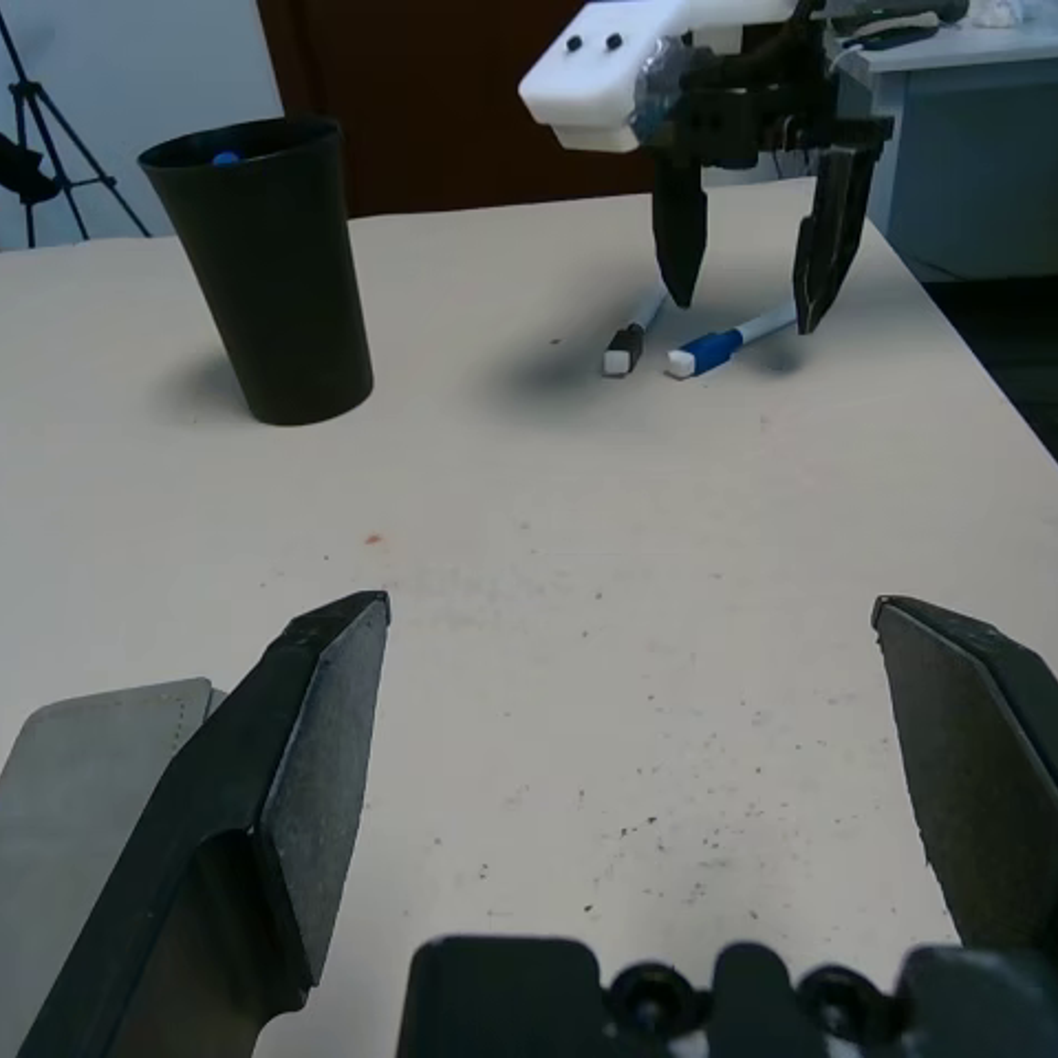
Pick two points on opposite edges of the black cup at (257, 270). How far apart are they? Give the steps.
True size ≈ 12.8 cm
Endpoints: (237, 126), (279, 423)
Apparent size = √((279 - 237)² + (423 - 126)²) = 300 px
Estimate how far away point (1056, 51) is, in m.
1.147
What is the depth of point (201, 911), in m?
0.071
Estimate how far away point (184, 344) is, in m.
0.473
